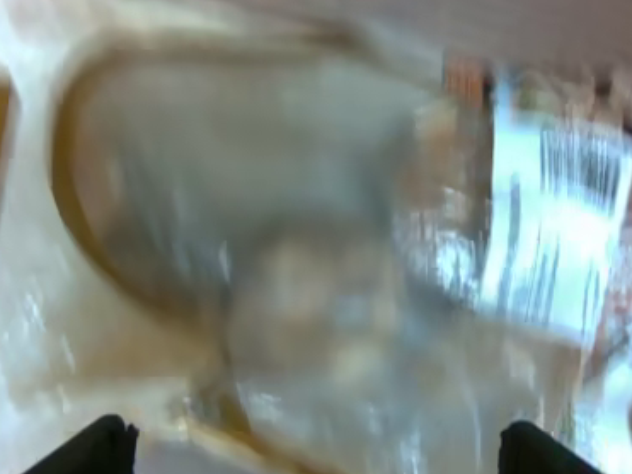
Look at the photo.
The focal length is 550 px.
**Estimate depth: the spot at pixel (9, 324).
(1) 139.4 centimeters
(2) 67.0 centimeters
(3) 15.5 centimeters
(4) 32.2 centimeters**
(3) 15.5 centimeters

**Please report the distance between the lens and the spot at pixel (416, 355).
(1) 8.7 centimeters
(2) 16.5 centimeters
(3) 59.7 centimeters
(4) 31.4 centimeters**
(2) 16.5 centimeters

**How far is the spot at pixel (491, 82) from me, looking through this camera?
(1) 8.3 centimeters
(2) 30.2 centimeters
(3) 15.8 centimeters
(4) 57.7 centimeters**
(3) 15.8 centimeters

